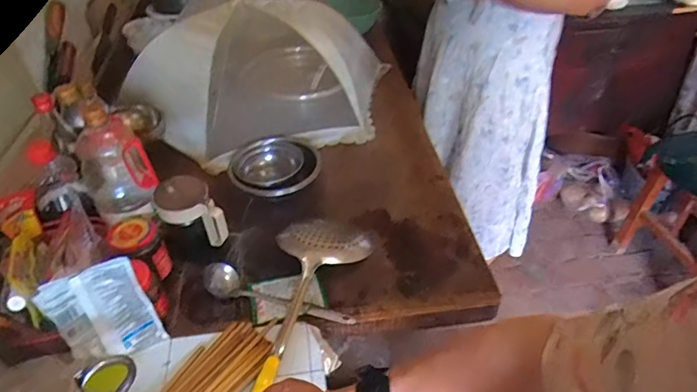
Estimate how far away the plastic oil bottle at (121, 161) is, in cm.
78.5
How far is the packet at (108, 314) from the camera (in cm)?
65.3
